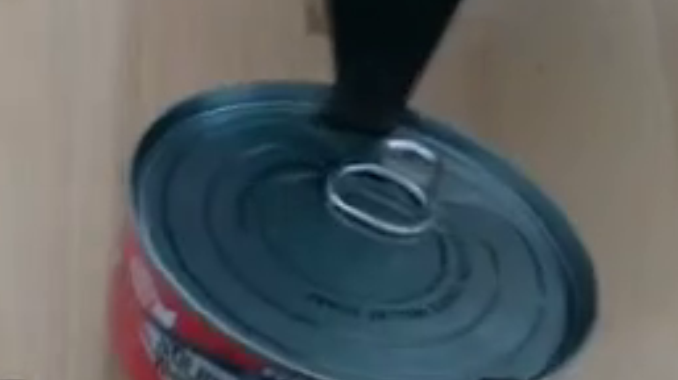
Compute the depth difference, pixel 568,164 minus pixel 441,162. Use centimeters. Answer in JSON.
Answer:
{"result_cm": 4.9}
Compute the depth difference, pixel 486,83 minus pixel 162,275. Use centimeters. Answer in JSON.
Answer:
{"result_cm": 8.7}
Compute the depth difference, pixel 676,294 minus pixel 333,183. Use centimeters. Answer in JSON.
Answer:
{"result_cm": 5.2}
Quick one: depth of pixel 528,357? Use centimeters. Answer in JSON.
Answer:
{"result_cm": 16.3}
